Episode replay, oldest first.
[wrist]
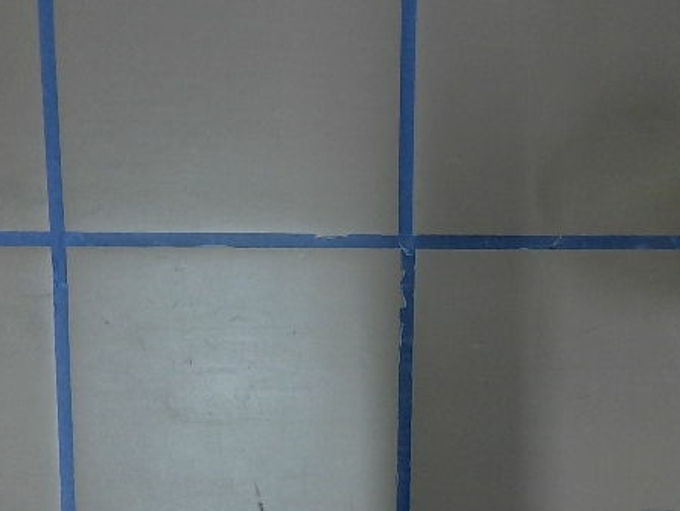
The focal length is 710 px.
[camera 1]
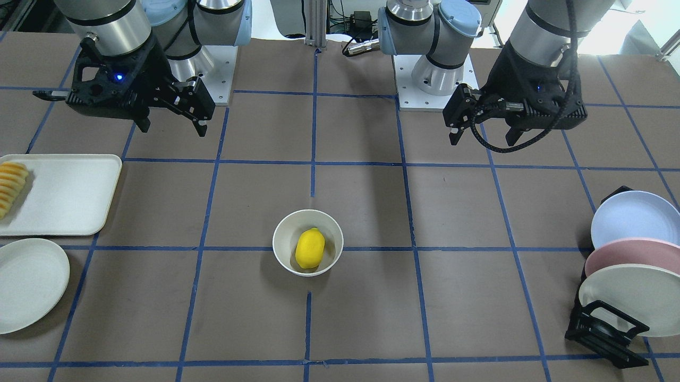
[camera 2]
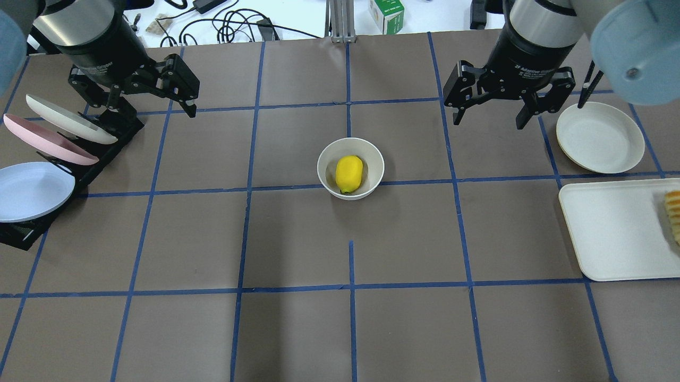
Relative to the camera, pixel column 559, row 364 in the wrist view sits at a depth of 0.497 m.
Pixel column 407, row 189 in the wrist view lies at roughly 0.486 m from the camera.
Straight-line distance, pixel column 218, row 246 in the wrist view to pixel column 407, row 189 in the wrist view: 0.136 m.
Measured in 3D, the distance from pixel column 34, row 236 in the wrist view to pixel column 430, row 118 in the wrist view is 0.283 m.
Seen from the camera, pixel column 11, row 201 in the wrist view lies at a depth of 0.490 m.
